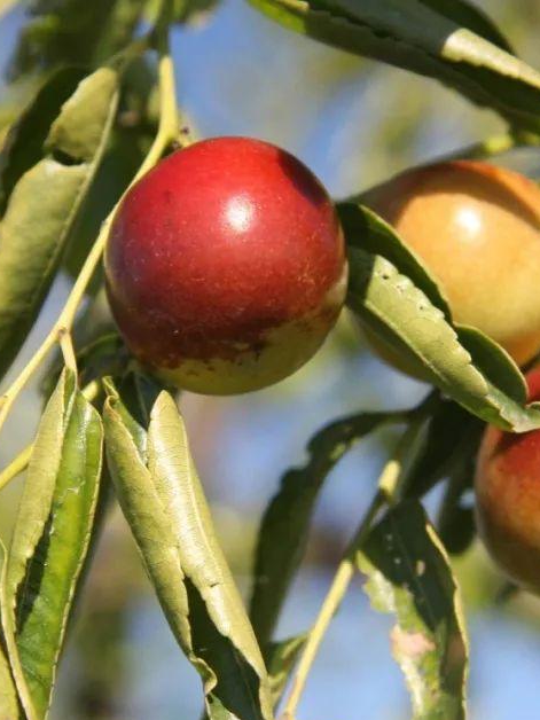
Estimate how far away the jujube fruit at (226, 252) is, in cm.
65.2
